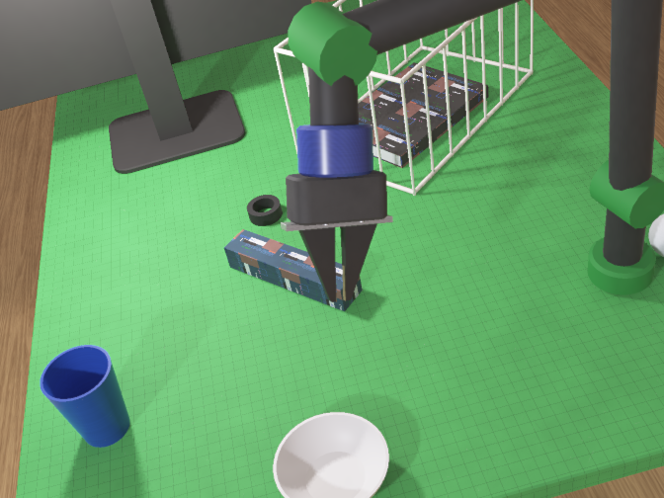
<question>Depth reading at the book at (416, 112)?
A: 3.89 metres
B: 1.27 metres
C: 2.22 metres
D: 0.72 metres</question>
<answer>B</answer>
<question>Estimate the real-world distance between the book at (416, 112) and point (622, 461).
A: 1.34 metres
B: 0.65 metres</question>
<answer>B</answer>
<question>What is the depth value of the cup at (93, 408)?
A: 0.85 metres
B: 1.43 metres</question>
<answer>A</answer>
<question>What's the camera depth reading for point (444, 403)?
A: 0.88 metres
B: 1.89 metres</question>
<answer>A</answer>
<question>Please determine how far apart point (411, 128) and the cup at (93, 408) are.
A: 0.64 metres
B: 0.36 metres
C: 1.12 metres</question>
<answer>A</answer>
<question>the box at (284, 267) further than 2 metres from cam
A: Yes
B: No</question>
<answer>B</answer>
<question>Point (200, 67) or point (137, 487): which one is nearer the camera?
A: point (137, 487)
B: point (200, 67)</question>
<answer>A</answer>
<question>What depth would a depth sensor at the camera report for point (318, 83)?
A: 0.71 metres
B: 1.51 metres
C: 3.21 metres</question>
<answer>A</answer>
